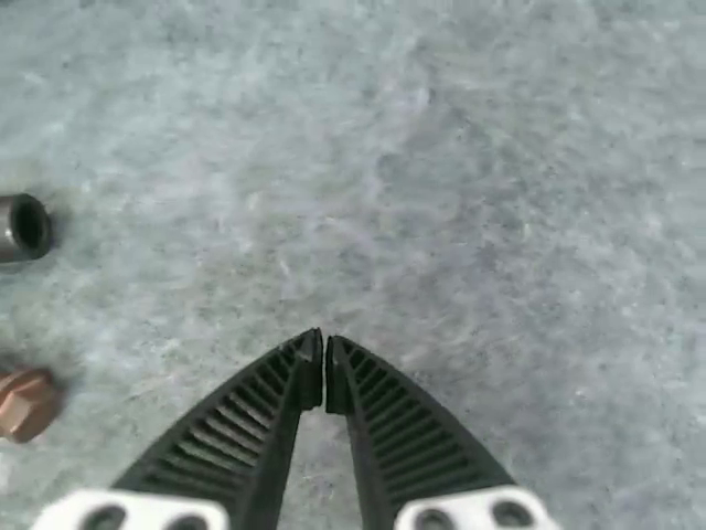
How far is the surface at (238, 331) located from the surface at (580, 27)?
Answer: About 135 mm.
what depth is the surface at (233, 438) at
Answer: About 91 mm.
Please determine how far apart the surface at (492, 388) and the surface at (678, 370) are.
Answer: About 52 mm.
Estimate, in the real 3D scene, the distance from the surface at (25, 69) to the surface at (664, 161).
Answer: About 191 mm.
